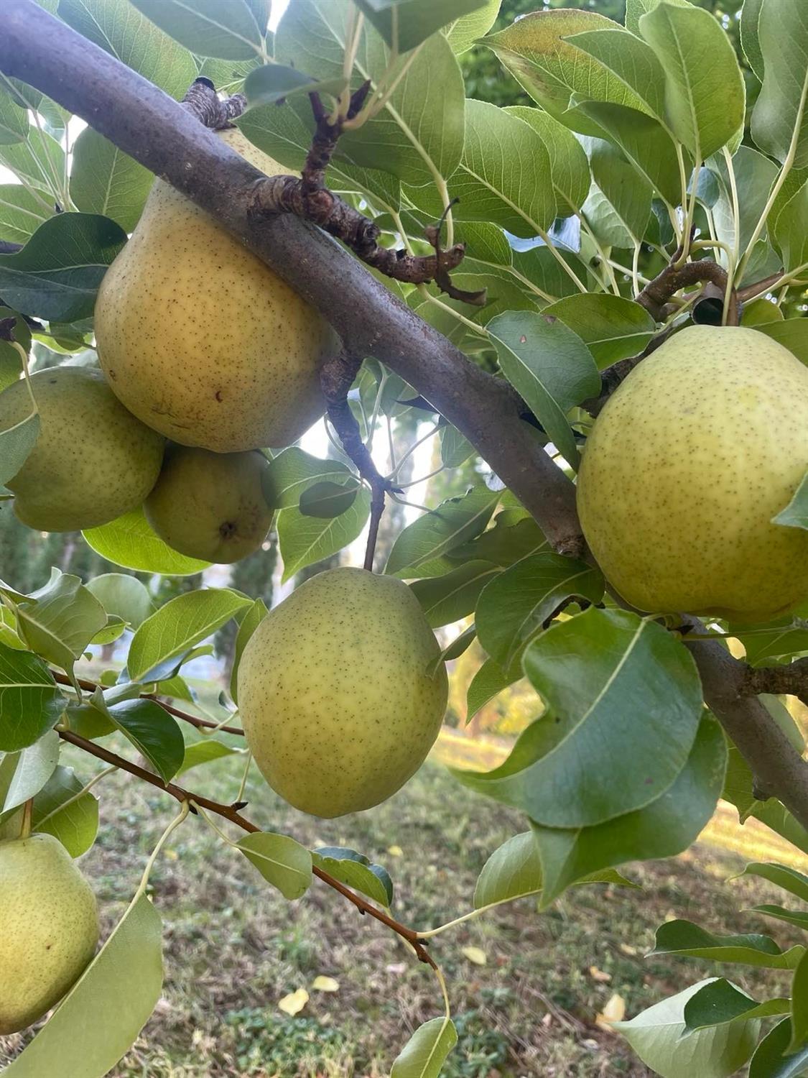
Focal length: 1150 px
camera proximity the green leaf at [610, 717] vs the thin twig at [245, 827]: green leaf
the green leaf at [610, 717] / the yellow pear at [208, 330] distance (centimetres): 19.2
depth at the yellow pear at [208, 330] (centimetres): 39.4
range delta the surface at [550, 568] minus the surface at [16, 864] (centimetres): -6.0
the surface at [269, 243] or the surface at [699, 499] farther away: surface at [269, 243]
